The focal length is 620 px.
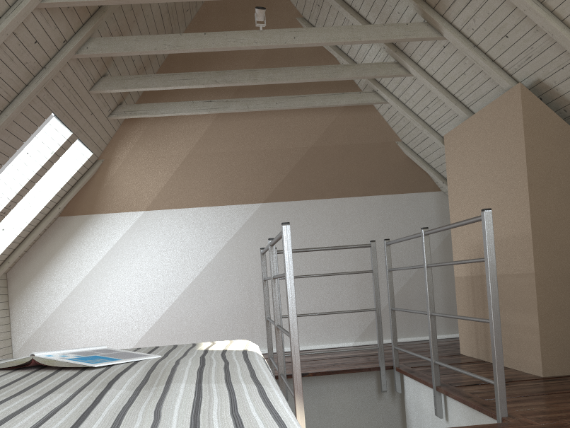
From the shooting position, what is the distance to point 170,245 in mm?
5299

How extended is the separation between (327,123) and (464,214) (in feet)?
4.81

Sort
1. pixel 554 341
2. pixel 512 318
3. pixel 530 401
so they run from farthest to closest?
pixel 512 318 > pixel 554 341 > pixel 530 401

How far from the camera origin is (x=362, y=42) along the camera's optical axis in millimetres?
3551

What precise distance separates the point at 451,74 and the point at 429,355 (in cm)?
189

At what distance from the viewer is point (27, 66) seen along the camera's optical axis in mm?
3125

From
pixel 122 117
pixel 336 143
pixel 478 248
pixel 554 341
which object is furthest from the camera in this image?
pixel 336 143

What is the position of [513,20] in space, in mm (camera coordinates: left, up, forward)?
(-1093, 918, 3135)

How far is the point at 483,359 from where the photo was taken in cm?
394

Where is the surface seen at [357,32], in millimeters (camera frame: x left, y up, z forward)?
(-393, 980, 3525)

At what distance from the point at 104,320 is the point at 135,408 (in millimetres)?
4723

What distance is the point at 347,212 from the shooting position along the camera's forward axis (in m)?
5.47

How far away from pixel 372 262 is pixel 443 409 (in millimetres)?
1139

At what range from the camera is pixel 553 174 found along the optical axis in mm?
3328

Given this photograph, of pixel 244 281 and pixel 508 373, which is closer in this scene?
pixel 508 373

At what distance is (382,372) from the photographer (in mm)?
3973

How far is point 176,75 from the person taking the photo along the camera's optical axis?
4019 mm

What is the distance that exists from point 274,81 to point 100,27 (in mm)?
1118

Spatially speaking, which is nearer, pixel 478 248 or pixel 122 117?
pixel 478 248

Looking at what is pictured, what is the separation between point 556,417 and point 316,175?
3.29m

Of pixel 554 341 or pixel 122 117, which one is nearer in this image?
pixel 554 341

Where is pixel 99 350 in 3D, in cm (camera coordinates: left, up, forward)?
(38, -28, 125)

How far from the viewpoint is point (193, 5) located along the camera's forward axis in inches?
174
